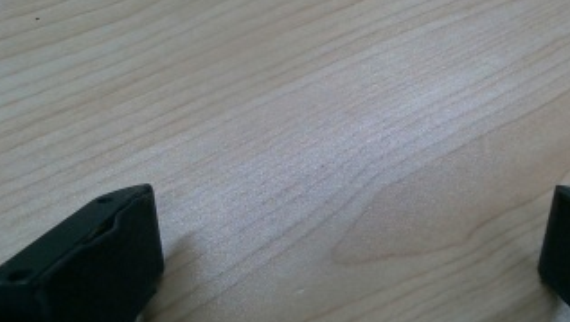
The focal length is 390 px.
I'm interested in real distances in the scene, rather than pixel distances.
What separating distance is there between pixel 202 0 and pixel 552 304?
0.14 metres

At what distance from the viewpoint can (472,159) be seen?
0.11 metres

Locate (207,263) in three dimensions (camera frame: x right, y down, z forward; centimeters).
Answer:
(-2.0, 2.6, 9.9)

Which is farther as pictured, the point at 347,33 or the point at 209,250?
the point at 347,33

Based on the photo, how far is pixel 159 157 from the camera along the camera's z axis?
0.12 metres

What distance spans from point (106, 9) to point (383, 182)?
11.4cm

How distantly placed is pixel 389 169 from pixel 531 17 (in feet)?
0.27

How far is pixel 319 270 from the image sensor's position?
9.7cm

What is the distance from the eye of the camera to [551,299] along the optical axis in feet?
0.30

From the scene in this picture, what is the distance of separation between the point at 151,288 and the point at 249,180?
3.7 centimetres

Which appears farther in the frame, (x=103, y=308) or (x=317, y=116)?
(x=317, y=116)

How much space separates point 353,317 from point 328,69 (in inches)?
3.00

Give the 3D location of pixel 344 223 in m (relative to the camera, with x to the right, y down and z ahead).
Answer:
(0.016, 0.017, 0.102)

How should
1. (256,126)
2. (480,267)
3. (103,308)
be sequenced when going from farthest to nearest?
(256,126)
(480,267)
(103,308)

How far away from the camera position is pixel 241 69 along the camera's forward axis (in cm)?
12.8

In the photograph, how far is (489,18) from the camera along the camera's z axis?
134 millimetres

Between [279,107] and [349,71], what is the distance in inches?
1.04

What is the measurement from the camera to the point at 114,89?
4.99 inches

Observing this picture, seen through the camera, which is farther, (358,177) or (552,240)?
(358,177)

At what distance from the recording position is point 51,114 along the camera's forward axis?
0.12 m

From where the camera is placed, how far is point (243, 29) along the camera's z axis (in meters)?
0.14

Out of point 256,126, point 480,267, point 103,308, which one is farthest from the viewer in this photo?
point 256,126

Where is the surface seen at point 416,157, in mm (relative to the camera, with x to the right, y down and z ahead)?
(38, -1, 110)
